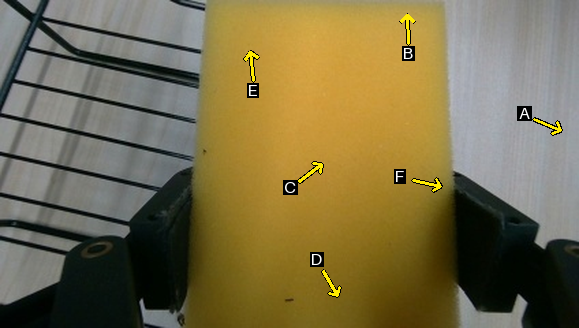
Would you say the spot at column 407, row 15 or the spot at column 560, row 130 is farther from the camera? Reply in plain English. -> The spot at column 560, row 130 is farther.
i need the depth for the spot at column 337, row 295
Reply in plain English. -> Around 2.8 inches.
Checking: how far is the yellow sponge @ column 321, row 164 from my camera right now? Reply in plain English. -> The depth is 2.9 inches.
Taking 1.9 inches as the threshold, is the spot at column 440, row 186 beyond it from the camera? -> Yes.
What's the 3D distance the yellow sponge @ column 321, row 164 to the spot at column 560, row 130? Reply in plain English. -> I'd say 7.7 inches.
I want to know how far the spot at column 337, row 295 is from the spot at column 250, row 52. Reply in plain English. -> Close to 2.5 inches.
